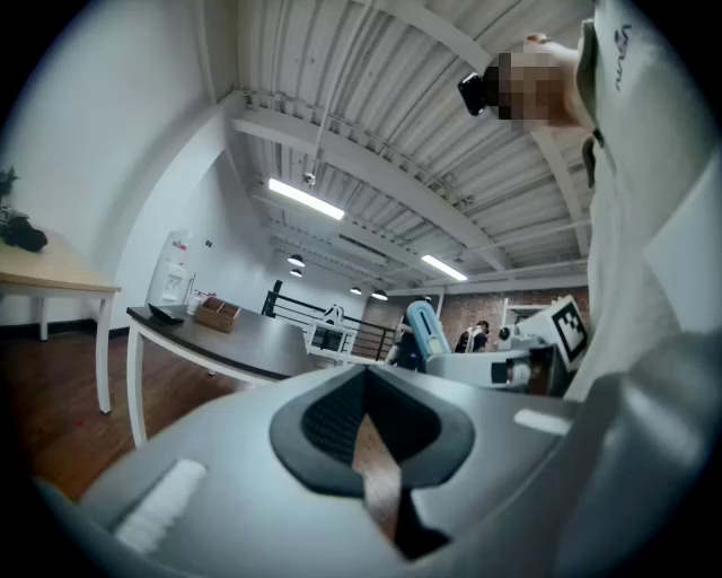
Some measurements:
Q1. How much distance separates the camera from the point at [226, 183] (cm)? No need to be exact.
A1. Around 213 centimetres.

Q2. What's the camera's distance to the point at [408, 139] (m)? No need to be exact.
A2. Depth: 1.55 metres.

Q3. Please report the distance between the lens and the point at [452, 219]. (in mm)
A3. Looks like 2339 millimetres.

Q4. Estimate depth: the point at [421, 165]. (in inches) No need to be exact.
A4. I'd estimate 73 inches.

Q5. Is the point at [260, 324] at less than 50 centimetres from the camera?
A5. Nope.

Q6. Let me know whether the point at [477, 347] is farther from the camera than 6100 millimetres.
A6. Nope.

